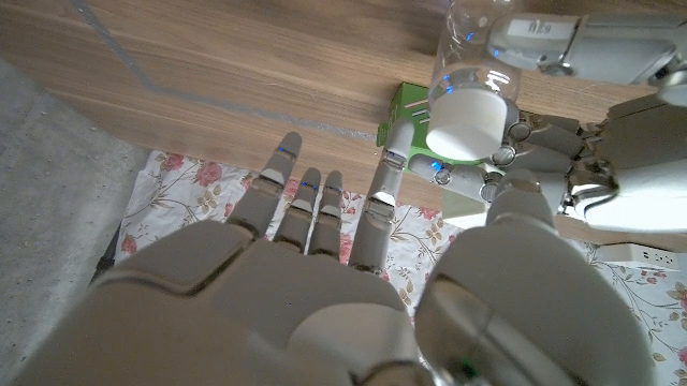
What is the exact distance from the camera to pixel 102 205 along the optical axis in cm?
52.4

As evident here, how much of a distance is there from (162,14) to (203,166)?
39.3cm

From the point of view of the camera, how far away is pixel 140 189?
1.805ft

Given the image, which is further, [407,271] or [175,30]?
[407,271]

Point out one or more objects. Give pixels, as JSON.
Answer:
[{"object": "white cap", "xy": [465, 127]}, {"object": "medicine bottle", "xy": [463, 59]}]

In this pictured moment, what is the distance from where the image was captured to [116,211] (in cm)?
55.3

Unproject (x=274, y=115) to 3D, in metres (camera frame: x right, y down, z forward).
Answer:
(-0.113, -0.123, 0.367)

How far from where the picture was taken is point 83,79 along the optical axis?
36.2 cm

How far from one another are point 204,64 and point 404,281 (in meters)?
0.558

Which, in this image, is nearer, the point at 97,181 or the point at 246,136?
the point at 246,136

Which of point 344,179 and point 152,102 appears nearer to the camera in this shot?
point 152,102

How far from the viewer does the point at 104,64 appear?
0.323m

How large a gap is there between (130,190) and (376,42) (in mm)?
662

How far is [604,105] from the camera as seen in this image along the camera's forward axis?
0.255m

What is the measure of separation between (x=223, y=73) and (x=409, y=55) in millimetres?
229

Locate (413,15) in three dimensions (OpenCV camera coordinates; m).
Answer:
(0.057, -0.148, 0.205)

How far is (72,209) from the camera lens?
1.552ft

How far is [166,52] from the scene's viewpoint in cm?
28.5
